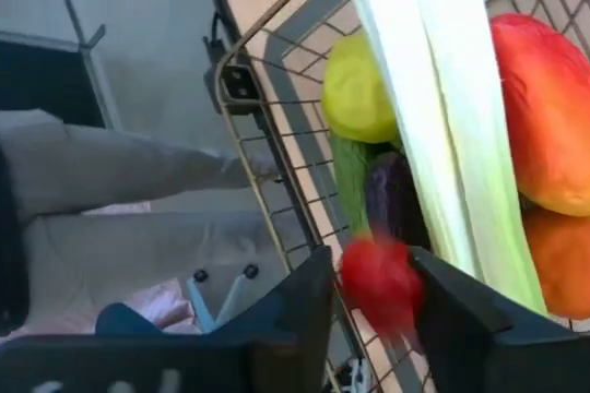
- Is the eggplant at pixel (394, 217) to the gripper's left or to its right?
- Right, judging by the image.
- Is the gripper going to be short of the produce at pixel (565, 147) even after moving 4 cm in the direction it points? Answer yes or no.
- Yes
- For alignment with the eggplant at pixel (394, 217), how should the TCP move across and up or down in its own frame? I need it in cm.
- You'd move 2 cm to the right and 3 cm down.
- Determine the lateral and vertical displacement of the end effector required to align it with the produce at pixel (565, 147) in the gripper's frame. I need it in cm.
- To line the gripper up with the produce at pixel (565, 147) in its own frame, it should move 10 cm to the right and 2 cm up.
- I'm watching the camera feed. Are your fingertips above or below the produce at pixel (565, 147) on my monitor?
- The fingertips appear below the produce at pixel (565, 147) in the photo.
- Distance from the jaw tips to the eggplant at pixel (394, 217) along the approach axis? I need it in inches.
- The eggplant at pixel (394, 217): 4 in.
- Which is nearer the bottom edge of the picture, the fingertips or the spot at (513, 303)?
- The spot at (513, 303) is closer to the bottom edge than the fingertips.
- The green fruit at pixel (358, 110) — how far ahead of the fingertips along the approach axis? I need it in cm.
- Approximately 14 cm.
